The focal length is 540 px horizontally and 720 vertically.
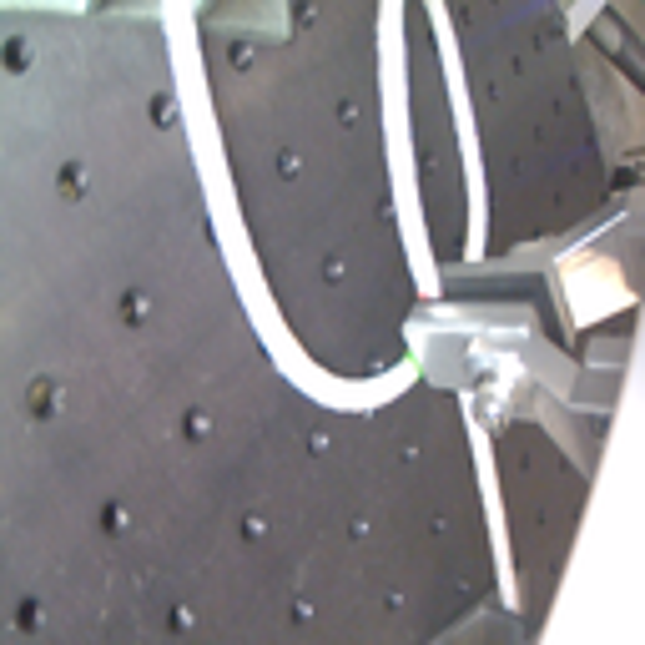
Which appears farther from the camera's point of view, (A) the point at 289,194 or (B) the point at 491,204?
(B) the point at 491,204

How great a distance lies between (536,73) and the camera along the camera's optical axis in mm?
213

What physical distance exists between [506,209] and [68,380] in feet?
0.520

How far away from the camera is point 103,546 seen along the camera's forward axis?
106mm

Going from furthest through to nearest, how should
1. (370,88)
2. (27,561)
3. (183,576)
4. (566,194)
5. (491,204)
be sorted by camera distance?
1. (566,194)
2. (491,204)
3. (370,88)
4. (183,576)
5. (27,561)

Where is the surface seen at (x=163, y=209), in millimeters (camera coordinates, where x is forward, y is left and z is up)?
(116, 35, 20)

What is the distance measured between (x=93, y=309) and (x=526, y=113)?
0.586 ft

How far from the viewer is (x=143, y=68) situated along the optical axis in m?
0.113

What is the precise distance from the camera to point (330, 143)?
0.144 m

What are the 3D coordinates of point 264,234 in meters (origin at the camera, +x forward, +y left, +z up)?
(0.132, 0.014, 0.017)

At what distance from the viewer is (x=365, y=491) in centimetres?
15.0

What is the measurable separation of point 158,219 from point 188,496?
0.048 m

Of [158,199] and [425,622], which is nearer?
[158,199]

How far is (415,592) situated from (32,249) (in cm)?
13.3

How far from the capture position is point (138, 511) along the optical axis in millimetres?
112

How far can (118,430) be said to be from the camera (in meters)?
0.110

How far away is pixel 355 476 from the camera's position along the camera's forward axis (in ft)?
0.485
